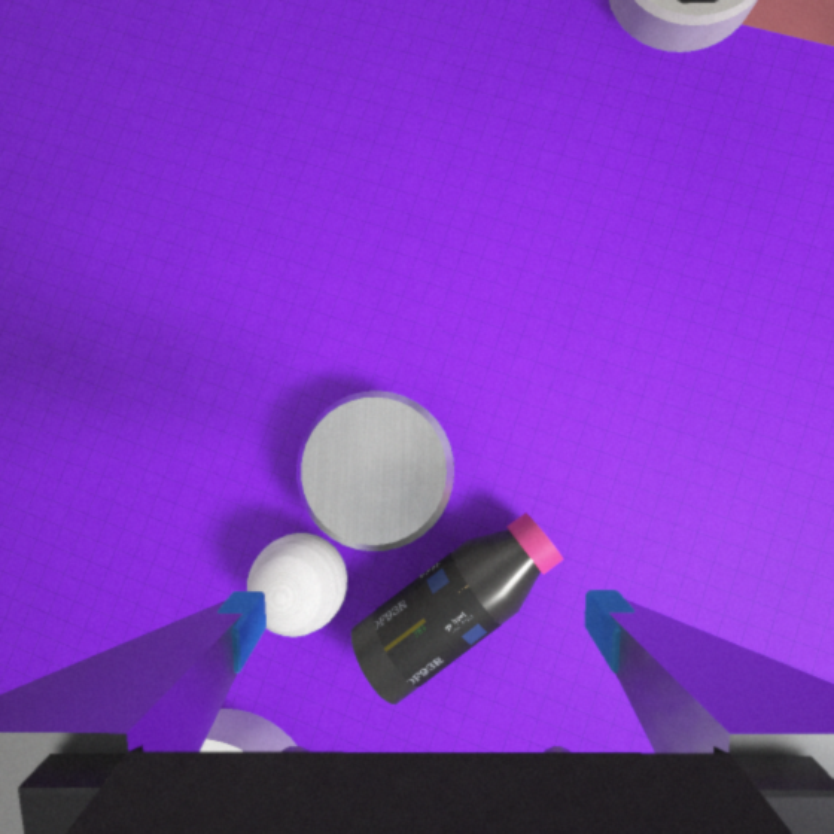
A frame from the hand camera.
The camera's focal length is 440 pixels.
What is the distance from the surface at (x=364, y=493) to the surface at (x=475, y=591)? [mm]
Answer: 74 mm.
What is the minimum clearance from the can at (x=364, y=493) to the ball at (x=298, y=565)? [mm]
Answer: 5 mm.
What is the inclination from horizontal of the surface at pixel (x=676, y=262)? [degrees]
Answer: 0 degrees.
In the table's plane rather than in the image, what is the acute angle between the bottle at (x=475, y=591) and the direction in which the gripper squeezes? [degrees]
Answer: 37 degrees.
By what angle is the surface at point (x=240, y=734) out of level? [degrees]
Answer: 89 degrees.
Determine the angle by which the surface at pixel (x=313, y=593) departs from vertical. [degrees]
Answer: 54 degrees.
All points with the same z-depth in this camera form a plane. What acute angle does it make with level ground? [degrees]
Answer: 6 degrees.
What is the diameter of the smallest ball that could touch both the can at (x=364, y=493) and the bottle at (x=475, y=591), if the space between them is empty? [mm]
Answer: 17 mm.
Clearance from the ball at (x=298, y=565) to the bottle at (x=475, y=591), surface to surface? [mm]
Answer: 12 mm.
